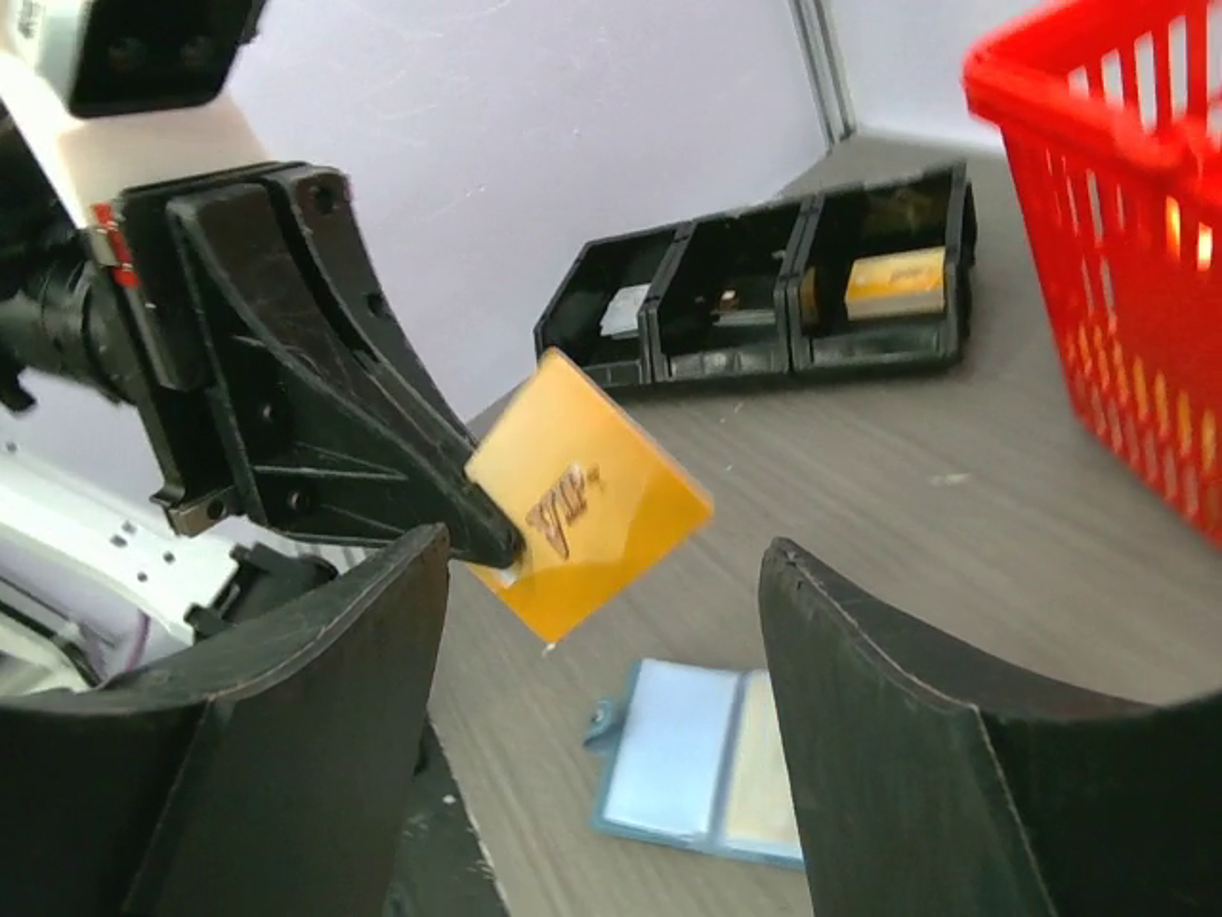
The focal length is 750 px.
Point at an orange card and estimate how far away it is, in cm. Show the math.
Position in the image: (600, 501)
Opposite edges: (490, 432), (636, 578)
Apparent size = sqrt((636 - 490)^2 + (578 - 432)^2) = 206 px
Real size ≈ 5.3 cm
Distance = focal length * real size / apparent size = 750 * 5.3 / 206 = 19.3 cm
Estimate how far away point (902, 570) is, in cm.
44.9
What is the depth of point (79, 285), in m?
0.223
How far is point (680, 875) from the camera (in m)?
0.385
